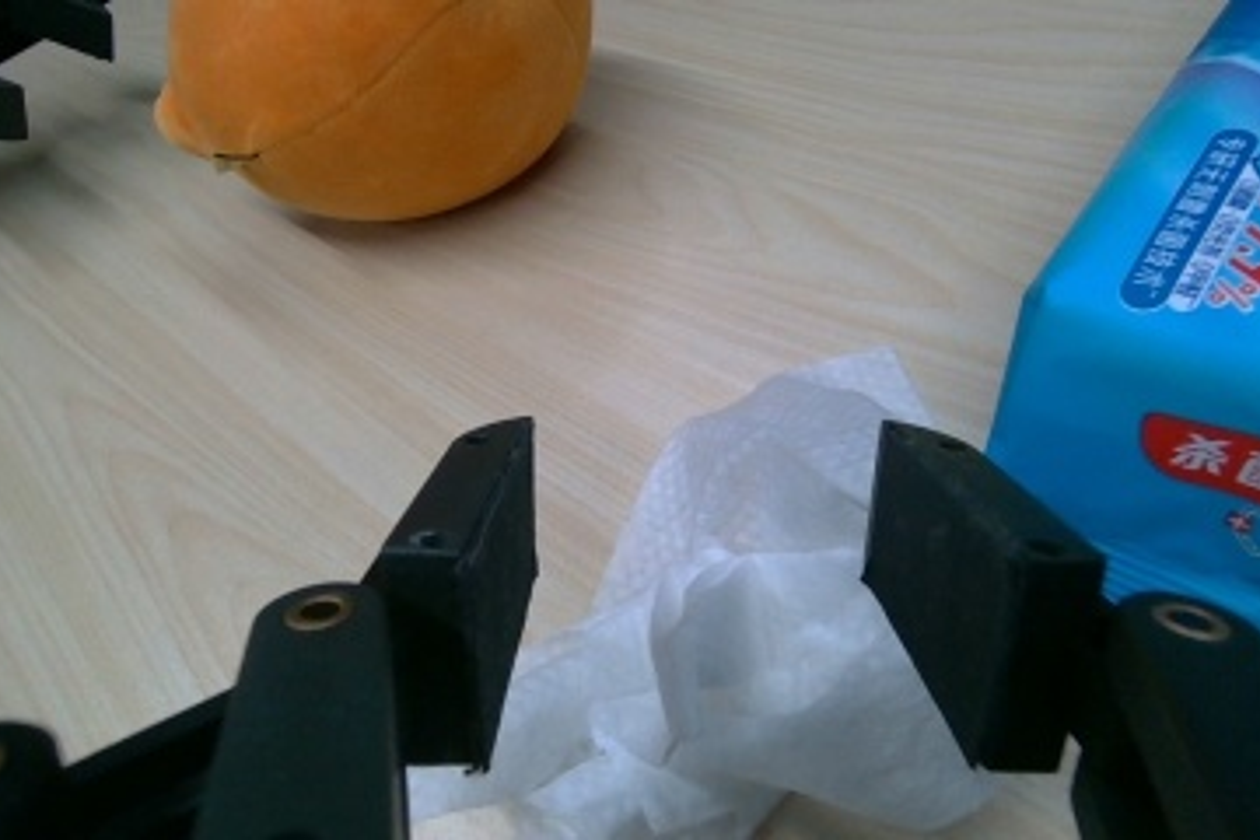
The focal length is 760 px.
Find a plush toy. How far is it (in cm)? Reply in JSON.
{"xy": [379, 106], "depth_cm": 21.2}
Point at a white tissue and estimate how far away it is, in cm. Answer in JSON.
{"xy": [628, 740], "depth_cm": 13.4}
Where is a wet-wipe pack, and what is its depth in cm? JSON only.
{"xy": [1184, 414], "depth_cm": 10.7}
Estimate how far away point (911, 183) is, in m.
0.224
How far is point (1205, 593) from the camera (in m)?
0.115
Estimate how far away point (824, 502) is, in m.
0.135
